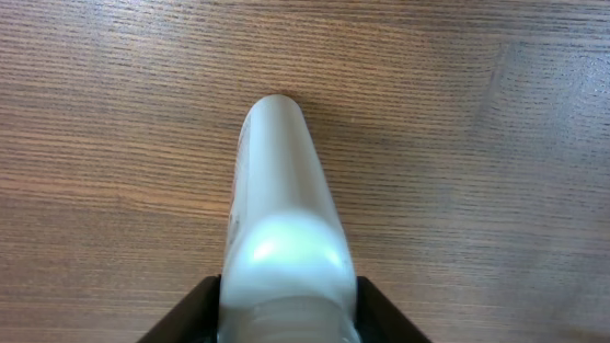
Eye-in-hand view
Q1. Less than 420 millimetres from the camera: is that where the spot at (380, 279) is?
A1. yes

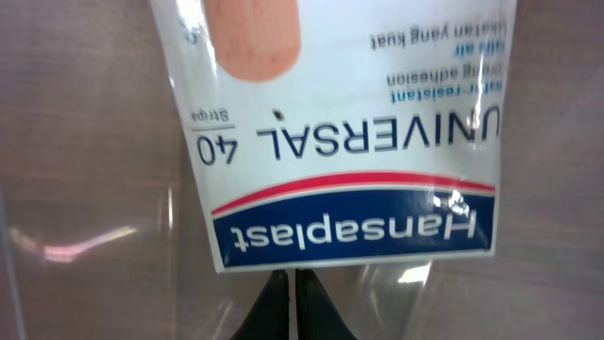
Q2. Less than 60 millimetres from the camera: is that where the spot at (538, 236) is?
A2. no

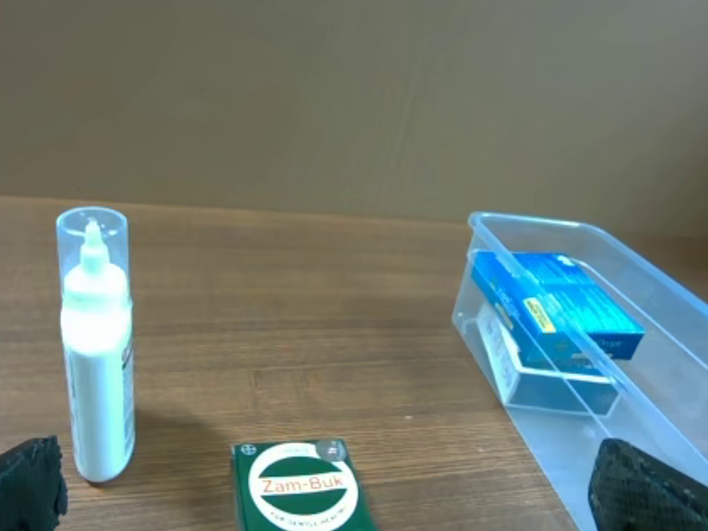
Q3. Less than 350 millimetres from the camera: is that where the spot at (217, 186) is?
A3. no

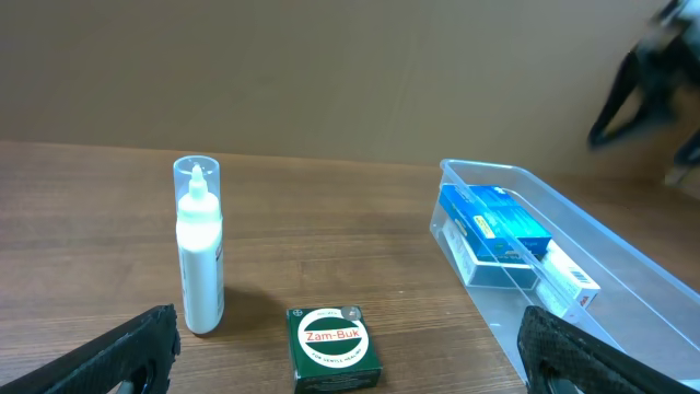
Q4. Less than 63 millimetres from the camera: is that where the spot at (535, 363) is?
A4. no

